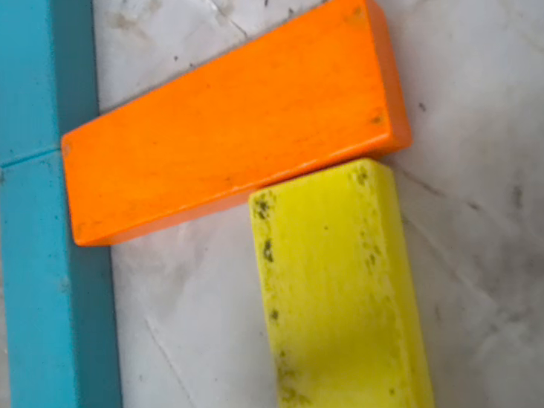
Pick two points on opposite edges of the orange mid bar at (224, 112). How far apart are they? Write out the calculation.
True span: about 2.9 cm
Edge pixels: (208, 64), (251, 192)
Span in the image = sqrt((251 - 208)^2 + (192 - 64)^2) = 135 px
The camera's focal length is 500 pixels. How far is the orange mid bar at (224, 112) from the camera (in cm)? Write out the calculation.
Distance = focal length * true span / span in the image = 500 * 2.9 / 135 = 10.7 cm
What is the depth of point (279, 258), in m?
0.100
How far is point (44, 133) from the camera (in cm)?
13.5
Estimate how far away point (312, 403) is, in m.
0.096
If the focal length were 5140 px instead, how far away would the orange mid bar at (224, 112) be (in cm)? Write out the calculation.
Distance = focal length * true span / span in the image = 5140 * 2.9 / 135 = 110.4 cm
